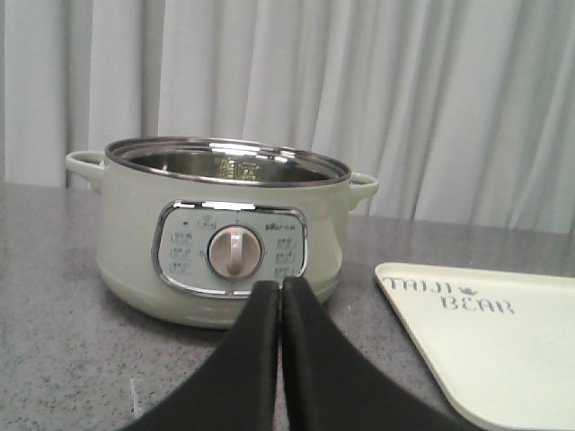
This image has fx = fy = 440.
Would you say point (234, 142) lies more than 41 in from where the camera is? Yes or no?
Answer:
no
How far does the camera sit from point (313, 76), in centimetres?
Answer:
It's about 76.2 cm away.
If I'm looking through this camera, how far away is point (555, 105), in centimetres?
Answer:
The depth is 77.0 cm.
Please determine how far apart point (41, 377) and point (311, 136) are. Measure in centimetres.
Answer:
About 57.2 cm, straight-line.
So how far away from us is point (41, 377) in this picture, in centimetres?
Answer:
Close to 30.5 cm.
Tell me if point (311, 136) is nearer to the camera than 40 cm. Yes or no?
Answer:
no
